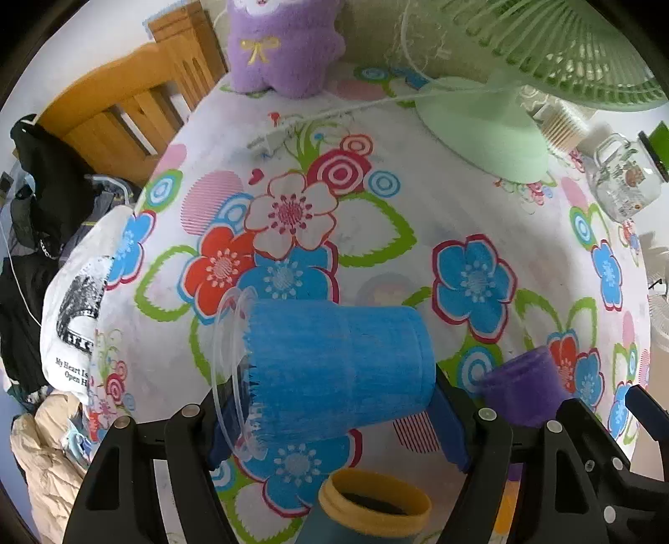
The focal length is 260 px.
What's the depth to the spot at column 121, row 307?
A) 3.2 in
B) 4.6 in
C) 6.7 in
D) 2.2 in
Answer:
C)
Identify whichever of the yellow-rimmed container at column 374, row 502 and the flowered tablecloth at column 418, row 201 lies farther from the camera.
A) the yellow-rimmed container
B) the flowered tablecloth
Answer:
B)
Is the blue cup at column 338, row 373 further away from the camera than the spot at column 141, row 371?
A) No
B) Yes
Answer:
A)
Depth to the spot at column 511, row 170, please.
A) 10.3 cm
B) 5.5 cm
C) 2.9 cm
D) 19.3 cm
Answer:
D)
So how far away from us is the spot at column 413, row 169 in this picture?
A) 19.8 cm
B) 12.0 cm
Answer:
A)
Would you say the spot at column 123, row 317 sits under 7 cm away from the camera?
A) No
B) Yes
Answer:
A)
